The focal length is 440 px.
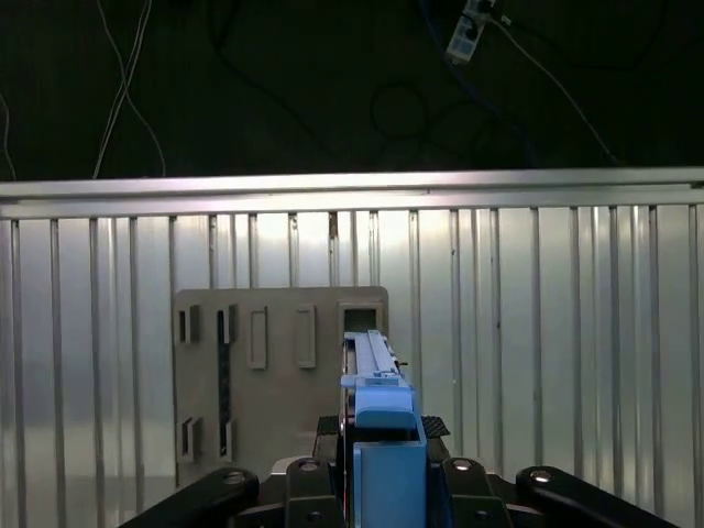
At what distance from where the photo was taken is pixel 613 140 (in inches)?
49.82

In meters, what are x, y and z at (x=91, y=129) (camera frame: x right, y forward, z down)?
(-0.765, 1.284, -0.415)

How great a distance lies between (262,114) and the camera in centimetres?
126.9

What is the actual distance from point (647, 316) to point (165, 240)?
1.594 feet

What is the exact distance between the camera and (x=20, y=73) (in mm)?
1288

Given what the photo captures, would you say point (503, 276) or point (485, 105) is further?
point (485, 105)

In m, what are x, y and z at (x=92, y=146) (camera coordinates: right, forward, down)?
(-0.762, 1.285, -0.363)

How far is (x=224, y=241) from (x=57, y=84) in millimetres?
1248

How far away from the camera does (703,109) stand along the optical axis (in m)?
1.264

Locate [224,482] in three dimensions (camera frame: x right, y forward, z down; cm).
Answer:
(-3.0, 10.4, 5.1)

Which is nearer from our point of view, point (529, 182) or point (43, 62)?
point (529, 182)

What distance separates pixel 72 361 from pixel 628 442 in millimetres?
560

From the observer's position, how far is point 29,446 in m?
0.432

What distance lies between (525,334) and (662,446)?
0.578 feet

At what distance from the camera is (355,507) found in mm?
124

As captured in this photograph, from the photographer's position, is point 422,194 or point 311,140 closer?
point 422,194

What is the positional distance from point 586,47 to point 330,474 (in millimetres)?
1517

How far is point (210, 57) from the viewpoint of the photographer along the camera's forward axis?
1.269 m

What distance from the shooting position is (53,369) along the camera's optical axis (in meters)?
0.432

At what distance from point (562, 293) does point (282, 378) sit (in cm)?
28.9

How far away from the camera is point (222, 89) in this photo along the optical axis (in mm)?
1270
